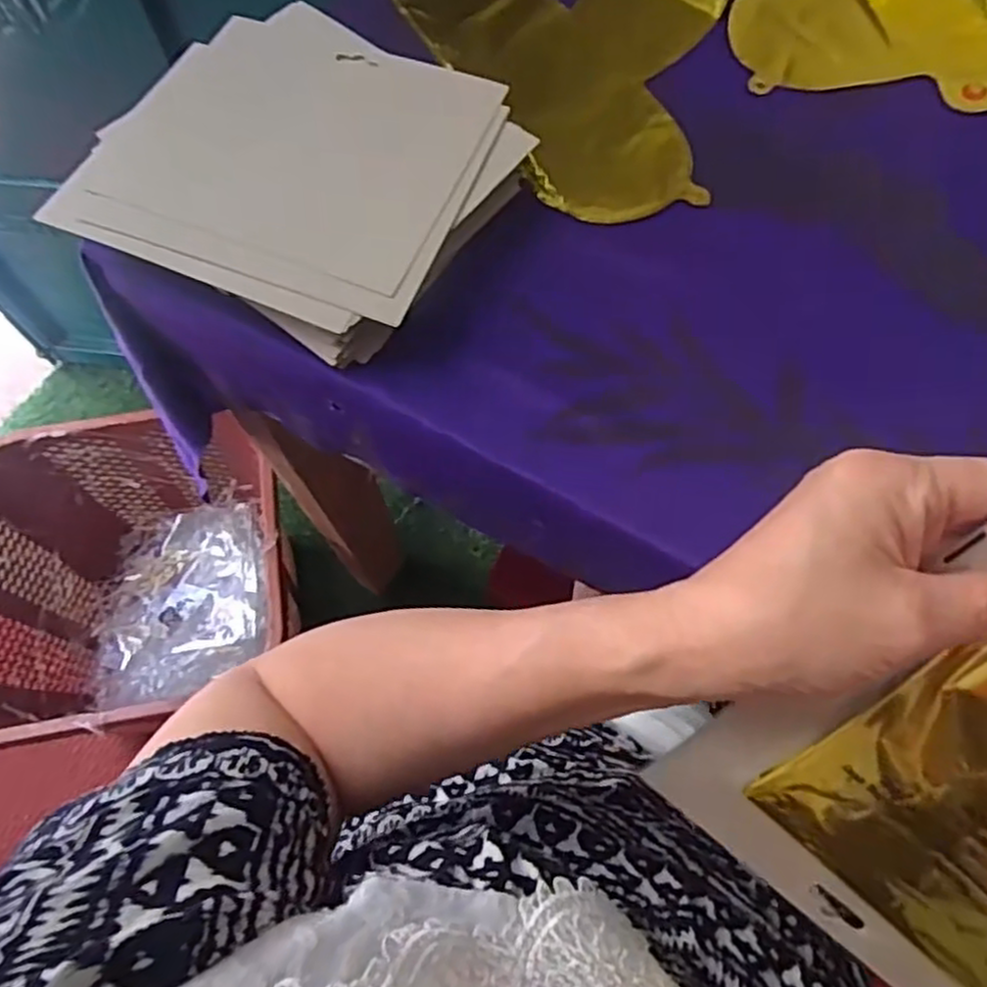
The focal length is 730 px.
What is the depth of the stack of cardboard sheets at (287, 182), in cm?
43.4
